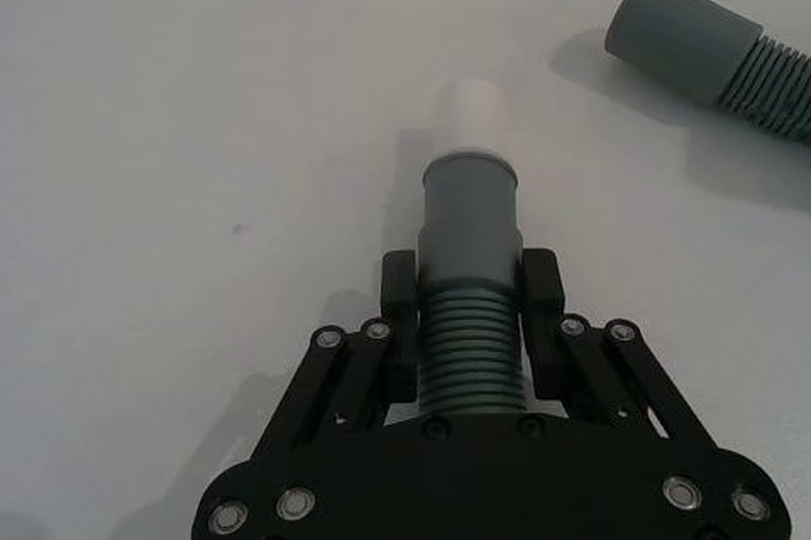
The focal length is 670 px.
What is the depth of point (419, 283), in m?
0.152
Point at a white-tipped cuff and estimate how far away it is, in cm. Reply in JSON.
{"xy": [473, 114], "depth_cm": 17.4}
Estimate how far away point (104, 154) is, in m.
0.194
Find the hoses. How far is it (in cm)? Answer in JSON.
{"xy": [468, 358], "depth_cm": 13.9}
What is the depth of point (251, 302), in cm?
17.5
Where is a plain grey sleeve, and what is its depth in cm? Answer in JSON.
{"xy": [683, 36], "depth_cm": 20.3}
